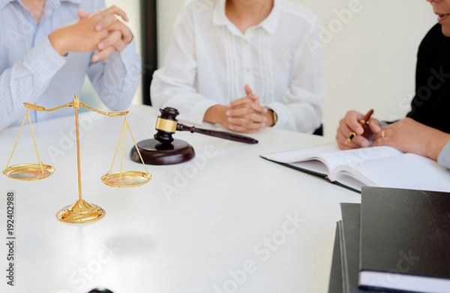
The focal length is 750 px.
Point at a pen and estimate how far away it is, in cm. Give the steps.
Pixel: (361, 124)
Edge pixels: (346, 144), (373, 109)
Span in the image = sqrt((373 - 346)^2 + (144 - 109)^2) = 44 px
Real span: about 9.1 cm
Depth = focal length * real span / span in the image = 750 * 9.1 / 44 = 155.1 cm
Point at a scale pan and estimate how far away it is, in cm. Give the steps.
Pixel: (126, 178)
Edge pixels: (101, 180), (151, 177)
Span in the image = sqrt((151 - 101)^2 + (180 - 177)^2) = 50 px
Real span: about 7.8 cm
Depth = focal length * real span / span in the image = 750 * 7.8 / 50 = 117.0 cm
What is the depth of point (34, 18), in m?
1.775
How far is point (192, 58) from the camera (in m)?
2.000
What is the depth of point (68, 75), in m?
1.859
